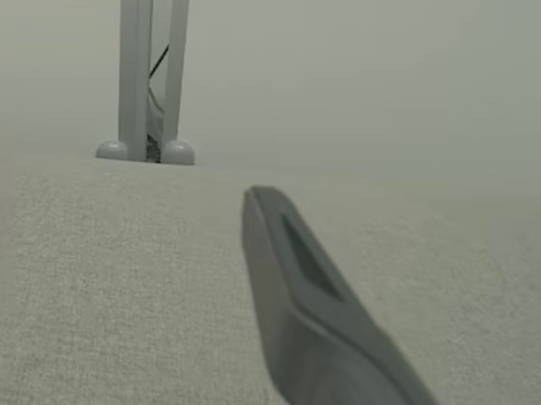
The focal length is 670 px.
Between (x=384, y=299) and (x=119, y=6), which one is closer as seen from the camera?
(x=384, y=299)

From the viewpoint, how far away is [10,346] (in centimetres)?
29.0

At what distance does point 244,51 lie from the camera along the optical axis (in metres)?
0.740

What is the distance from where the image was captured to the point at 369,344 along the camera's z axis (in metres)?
0.084

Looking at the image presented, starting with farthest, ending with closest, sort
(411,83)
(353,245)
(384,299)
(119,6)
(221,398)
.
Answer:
(411,83) > (119,6) > (353,245) > (384,299) > (221,398)

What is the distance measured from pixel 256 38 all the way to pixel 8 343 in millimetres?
514

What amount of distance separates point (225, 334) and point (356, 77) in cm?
49.5

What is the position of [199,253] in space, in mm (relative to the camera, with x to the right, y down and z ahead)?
(-40, 29, 383)

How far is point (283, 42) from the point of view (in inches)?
29.06

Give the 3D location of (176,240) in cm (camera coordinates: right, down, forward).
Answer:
(-5.4, 2.3, 38.9)

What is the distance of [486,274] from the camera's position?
42.0cm

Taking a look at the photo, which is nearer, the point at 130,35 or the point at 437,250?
the point at 437,250

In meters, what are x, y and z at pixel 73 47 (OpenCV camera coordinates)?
(-0.214, -0.171, 0.706)

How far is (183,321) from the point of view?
32.9 cm

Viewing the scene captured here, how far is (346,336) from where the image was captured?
84 mm

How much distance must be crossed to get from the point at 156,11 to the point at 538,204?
412 millimetres

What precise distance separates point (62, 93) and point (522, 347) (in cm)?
54.3

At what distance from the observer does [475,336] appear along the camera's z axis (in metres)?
0.366

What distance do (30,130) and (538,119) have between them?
0.567 meters

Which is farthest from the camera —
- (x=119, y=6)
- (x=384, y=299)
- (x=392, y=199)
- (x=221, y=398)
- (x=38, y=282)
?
(x=119, y=6)

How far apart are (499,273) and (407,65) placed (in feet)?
1.276

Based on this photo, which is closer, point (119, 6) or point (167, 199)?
point (167, 199)

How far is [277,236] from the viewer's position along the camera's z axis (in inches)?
3.89
